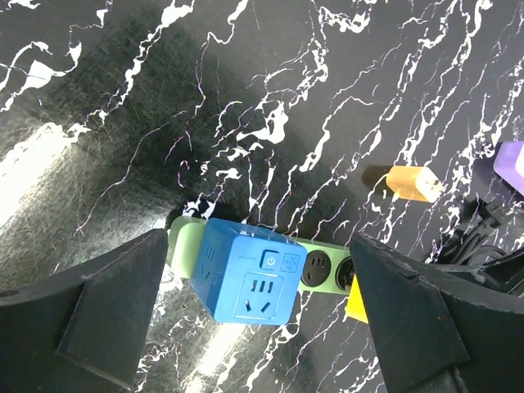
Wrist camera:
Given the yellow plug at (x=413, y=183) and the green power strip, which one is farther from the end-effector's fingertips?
the yellow plug
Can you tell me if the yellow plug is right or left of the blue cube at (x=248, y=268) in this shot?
right
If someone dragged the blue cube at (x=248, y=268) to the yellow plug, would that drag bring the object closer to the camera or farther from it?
farther
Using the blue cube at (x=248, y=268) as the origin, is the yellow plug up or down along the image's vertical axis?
up
